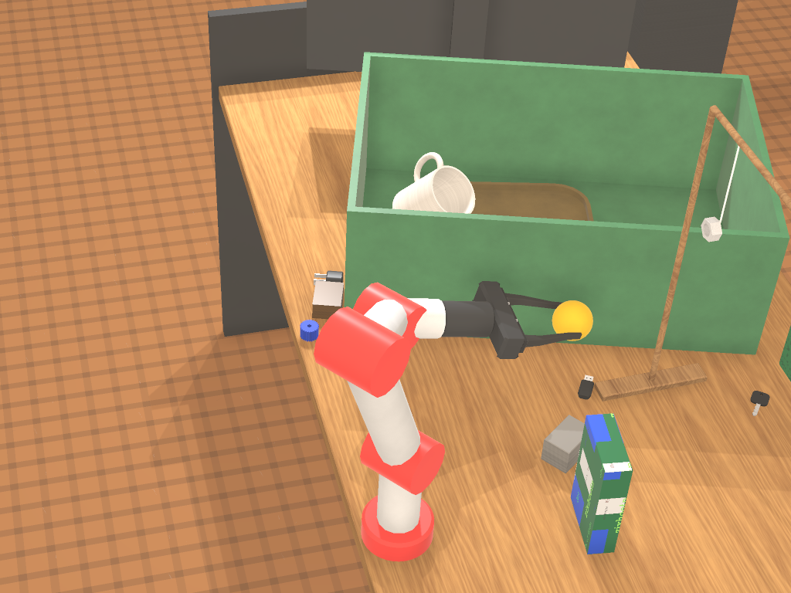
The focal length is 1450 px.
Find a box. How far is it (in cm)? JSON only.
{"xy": [601, 483], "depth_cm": 173.7}
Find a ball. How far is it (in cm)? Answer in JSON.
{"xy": [572, 318], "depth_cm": 199.5}
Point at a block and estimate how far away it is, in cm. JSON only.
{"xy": [327, 299], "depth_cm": 211.9}
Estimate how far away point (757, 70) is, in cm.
380.9
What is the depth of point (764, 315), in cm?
205.9
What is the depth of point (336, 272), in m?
2.158
